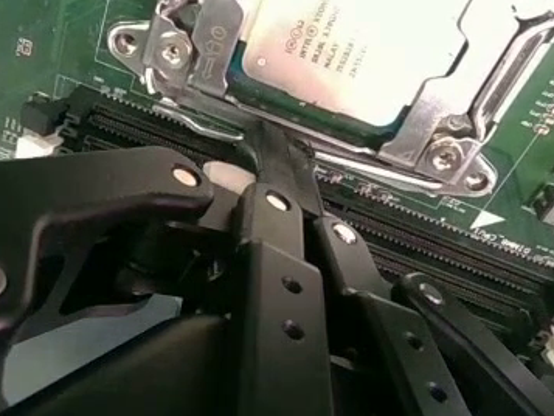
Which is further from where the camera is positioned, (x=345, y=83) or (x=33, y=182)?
(x=345, y=83)

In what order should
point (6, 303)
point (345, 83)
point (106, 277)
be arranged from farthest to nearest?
1. point (345, 83)
2. point (106, 277)
3. point (6, 303)

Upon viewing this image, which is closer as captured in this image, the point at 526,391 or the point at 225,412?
the point at 225,412

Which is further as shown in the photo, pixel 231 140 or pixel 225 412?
pixel 231 140

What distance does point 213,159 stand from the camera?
162mm

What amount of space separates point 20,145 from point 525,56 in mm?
120

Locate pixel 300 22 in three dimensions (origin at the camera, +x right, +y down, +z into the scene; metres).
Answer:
(0.005, -0.041, 0.135)

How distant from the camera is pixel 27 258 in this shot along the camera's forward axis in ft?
0.25

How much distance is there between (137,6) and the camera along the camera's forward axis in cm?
14.5

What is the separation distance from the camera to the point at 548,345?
171 millimetres

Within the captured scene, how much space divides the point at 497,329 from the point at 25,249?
14.5 cm

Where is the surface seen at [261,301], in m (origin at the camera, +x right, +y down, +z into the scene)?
(-0.002, 0.013, 0.088)

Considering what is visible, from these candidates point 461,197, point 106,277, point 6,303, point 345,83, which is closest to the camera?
point 6,303

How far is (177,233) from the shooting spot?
10.9 centimetres

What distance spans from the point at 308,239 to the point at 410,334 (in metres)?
0.03

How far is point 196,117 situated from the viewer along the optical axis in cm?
15.7

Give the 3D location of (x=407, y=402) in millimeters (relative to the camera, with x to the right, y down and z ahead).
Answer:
(17, 26, 85)

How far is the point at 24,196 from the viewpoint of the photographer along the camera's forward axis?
0.09m

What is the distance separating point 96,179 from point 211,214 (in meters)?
0.03

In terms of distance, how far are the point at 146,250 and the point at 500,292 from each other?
4.38 inches

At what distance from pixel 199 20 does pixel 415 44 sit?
0.05 meters

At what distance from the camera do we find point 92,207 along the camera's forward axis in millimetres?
92

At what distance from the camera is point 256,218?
114mm
